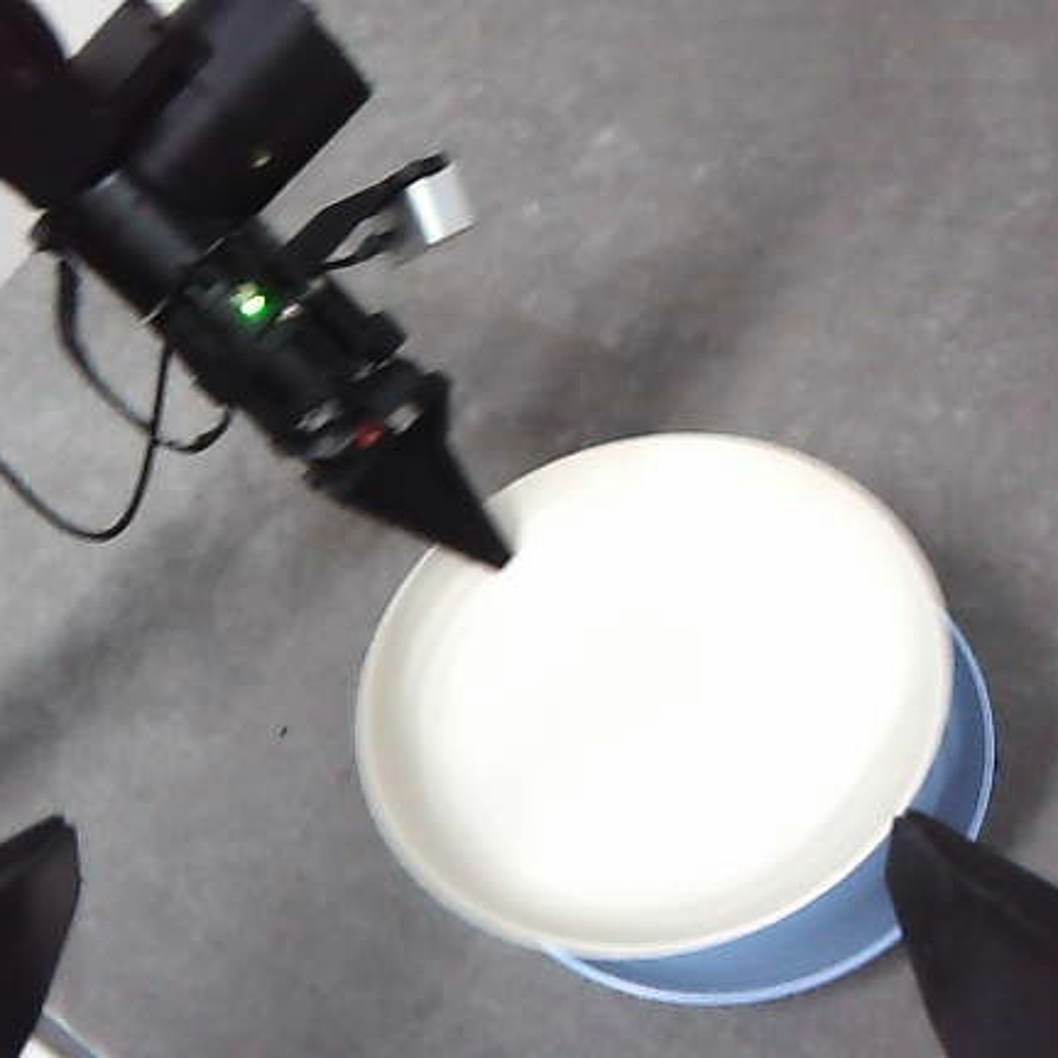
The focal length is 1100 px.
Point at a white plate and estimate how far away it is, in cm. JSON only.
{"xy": [640, 735], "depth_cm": 38.9}
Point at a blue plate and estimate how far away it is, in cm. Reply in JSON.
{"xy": [846, 929], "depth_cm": 36.4}
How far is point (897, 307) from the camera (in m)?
0.529
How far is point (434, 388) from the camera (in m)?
0.391
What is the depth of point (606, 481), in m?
0.424
